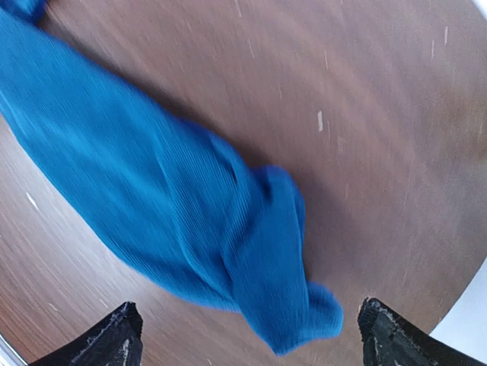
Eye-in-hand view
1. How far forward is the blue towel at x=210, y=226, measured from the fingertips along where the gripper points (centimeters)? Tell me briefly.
6.1 cm.
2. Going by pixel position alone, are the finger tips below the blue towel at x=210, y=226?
Yes.
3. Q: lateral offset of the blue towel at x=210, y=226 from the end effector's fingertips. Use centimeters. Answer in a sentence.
I'd say 2.3 cm to the left.
